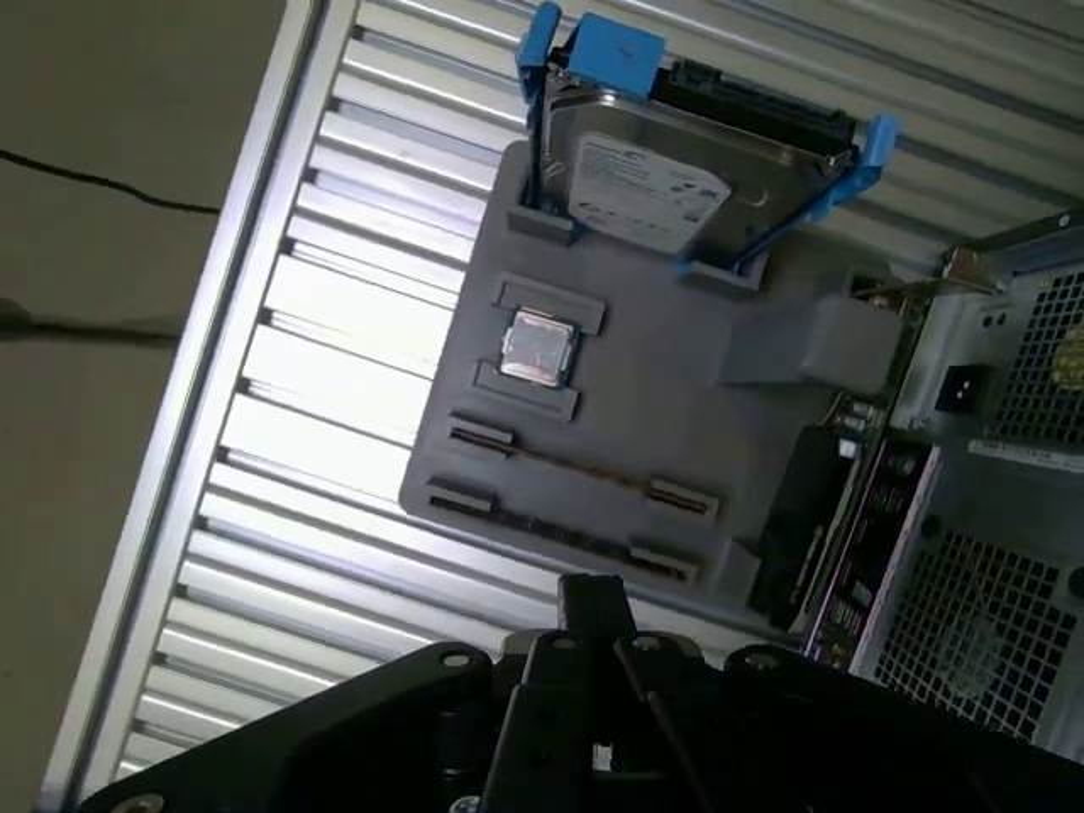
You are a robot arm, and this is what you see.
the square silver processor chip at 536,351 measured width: 3.5 cm
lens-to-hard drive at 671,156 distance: 22.9 cm
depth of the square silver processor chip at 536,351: 34.0 cm
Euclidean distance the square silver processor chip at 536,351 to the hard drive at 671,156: 13.4 cm
